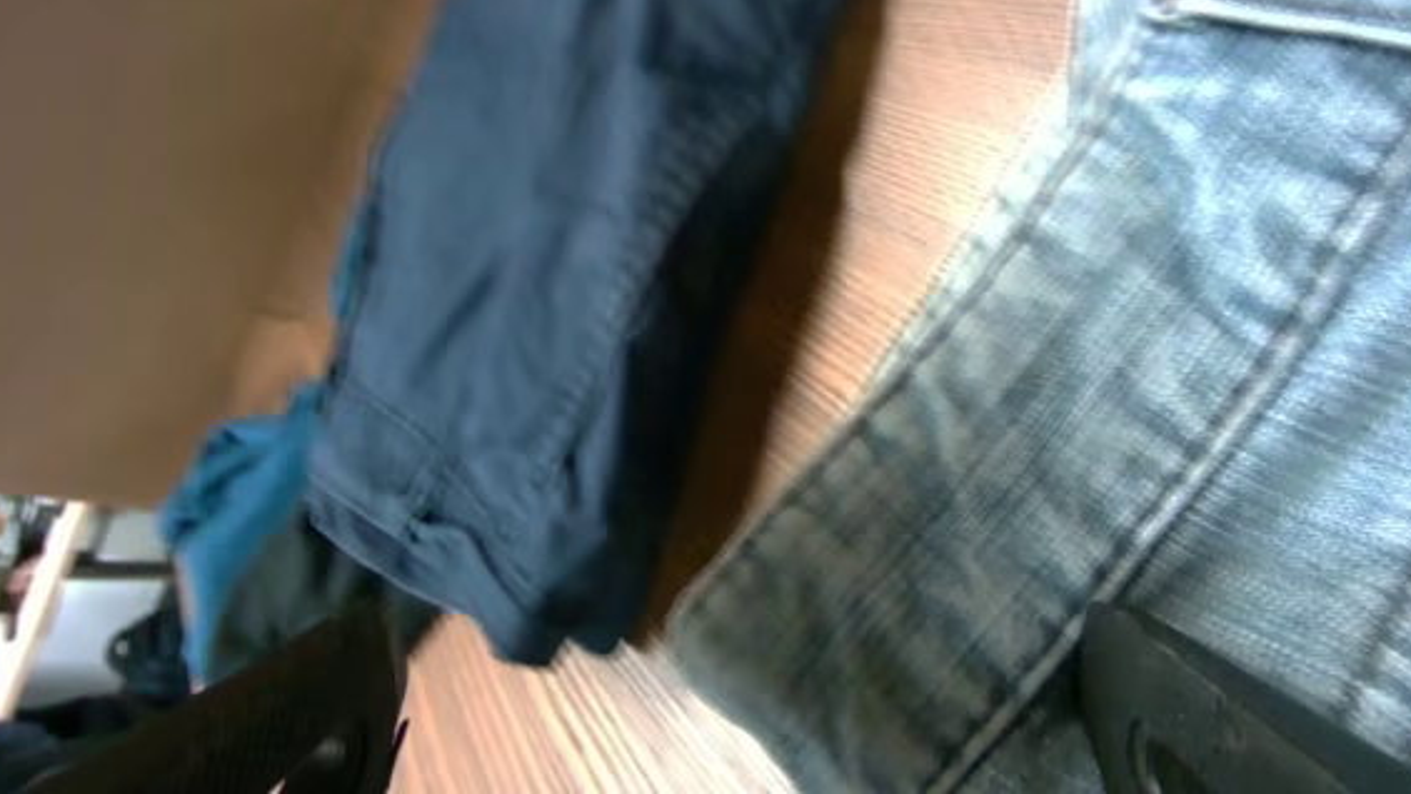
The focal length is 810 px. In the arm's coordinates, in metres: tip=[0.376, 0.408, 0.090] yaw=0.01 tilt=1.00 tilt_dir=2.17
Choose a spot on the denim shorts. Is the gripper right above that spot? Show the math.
Denim shorts: pixel (1207, 420)
Going straight down, the gripper lands at: (982, 639)
Offset right in the image ≈ 0.036 m
Offset up in the image ≈ 0.035 m
Image right, in the arm's axes = (cos(yaw), sin(yaw)) = (cos(0.01), sin(0.01)) = (1.000, 0.010)
Image up, in the arm's axes = (-sin(yaw), cos(yaw)) = (-0.010, 1.000)
Move = offset right · image right + offset up · image up = 0.036 · (1.000, 0.010) + 0.035 · (-0.010, 1.000) = (0.036, 0.035) m
Target = tip + move = (0.376, 0.408) + (0.036, 0.035) = (0.412, 0.443) m
Distance to move = √(0.036² + 0.035²) = 0.050 m
Lined up (within 0.02 m)? 0.050 ≥ 0.02, so no
